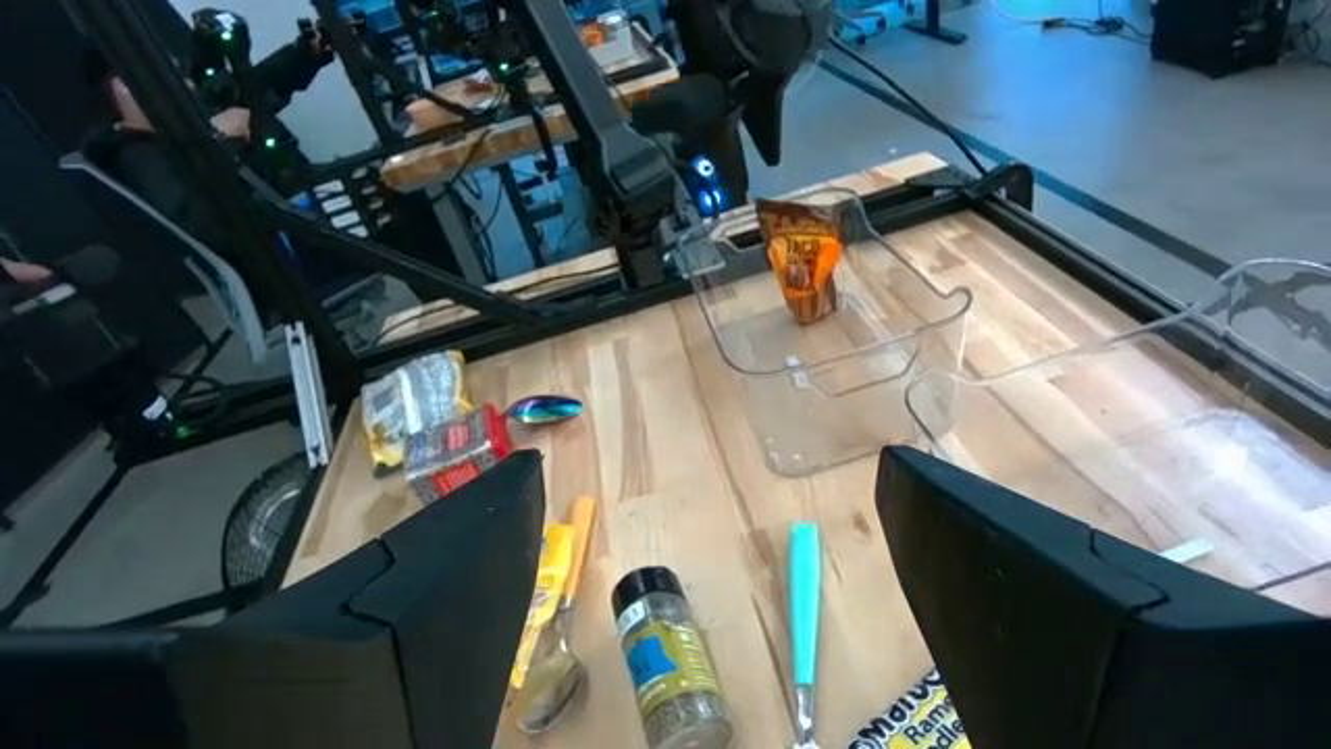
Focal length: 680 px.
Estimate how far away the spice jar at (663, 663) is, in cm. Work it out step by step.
Real size ~ 4.1 cm
Opposite edges: (632, 673), (705, 651)
Apparent size = sqrt((705 - 632)**2 + (673 - 651)**2) = 76 px
Distance from the camera = focal length * real size / apparent size = 680 * 4.1 / 76 = 36.7 cm
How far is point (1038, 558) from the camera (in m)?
0.075
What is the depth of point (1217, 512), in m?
0.391
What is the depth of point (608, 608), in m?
0.448
